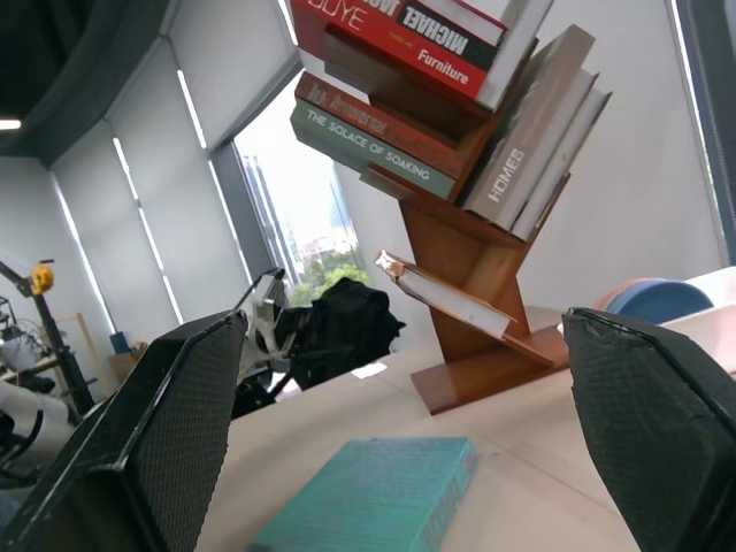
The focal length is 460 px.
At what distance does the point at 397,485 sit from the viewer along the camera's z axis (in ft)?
1.453

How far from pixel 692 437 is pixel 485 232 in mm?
598

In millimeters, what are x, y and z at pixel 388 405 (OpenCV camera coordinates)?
(43, 199, 708)

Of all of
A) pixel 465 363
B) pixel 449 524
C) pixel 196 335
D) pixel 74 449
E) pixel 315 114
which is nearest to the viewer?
pixel 74 449

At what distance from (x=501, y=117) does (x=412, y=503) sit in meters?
0.466

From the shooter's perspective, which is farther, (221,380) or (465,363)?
(465,363)

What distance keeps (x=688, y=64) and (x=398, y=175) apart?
0.695 m

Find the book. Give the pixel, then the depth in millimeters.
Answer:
(443, 297), 547 millimeters

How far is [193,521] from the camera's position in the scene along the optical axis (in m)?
0.073

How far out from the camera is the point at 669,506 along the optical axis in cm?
6.7

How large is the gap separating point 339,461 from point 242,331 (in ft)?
1.525

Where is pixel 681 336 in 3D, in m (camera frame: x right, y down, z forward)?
(0.054, 0.010, 0.076)

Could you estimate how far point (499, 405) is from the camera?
0.589 metres

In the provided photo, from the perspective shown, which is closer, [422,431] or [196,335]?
[196,335]

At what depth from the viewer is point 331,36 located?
546mm

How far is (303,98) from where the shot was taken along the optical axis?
0.544m

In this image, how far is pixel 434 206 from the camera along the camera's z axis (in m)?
0.622

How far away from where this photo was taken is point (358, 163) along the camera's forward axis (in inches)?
23.56
